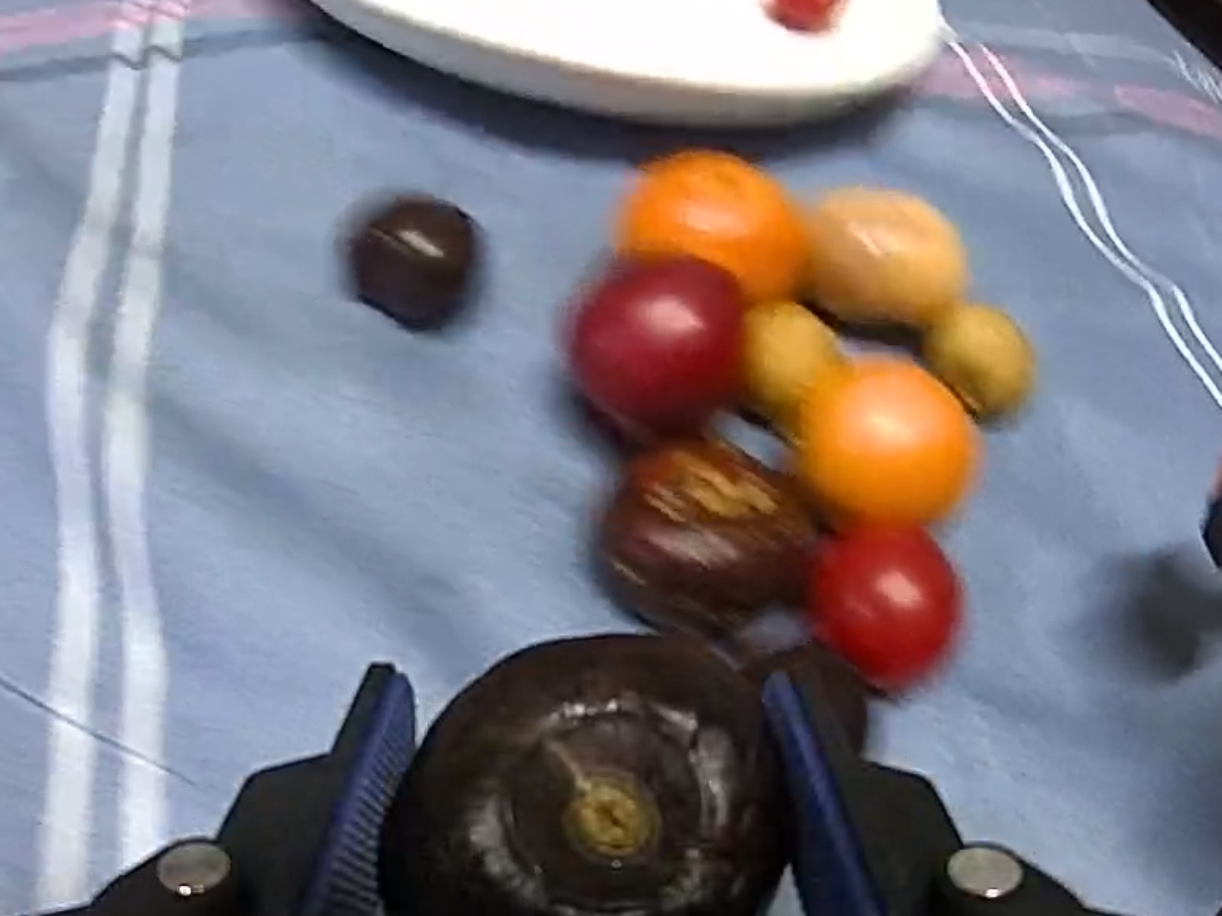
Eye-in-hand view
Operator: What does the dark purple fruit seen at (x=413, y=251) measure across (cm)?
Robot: 3 centimetres
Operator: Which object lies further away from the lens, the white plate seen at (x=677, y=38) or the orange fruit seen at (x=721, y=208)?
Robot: The white plate
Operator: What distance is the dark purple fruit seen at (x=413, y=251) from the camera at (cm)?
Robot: 20 centimetres
